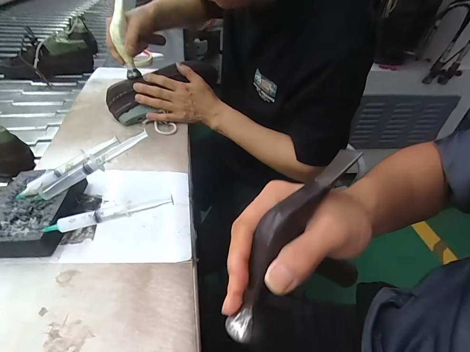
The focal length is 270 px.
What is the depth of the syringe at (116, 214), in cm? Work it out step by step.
Opposite edges: (43, 230), (172, 196)
Real size ≈ 16.3 cm
Apparent size = sqrt((172 - 43)^2 + (230 - 196)^2) = 133 px
Depth = focal length * real size / apparent size = 270 * 16.3 / 133 = 33.1 cm
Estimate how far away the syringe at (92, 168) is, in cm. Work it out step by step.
Opposite edges: (39, 195), (147, 134)
Real size ≈ 16.4 cm
Apparent size = sqrt((147 - 39)^2 + (195 - 134)^2) = 124 px
Depth = focal length * real size / apparent size = 270 * 16.4 / 124 = 35.7 cm
